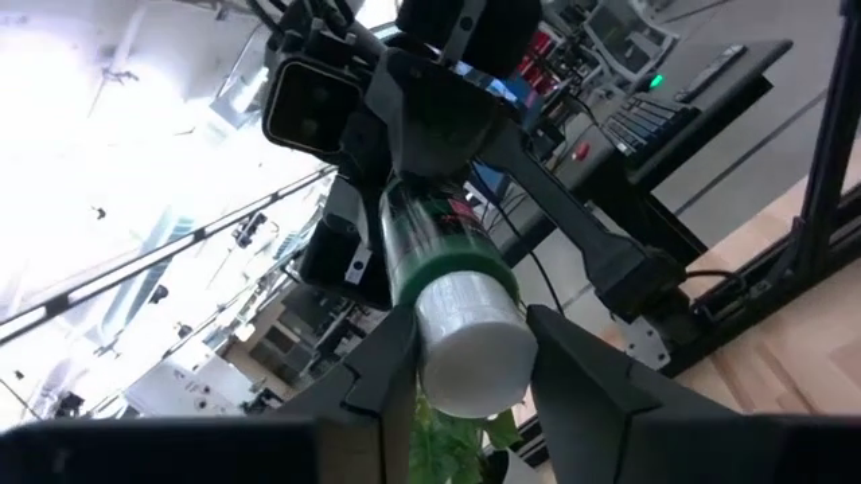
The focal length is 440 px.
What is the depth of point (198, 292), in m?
5.13
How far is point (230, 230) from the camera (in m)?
5.09
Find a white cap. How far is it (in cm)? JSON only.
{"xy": [479, 344], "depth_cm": 8.9}
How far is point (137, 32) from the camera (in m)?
3.13
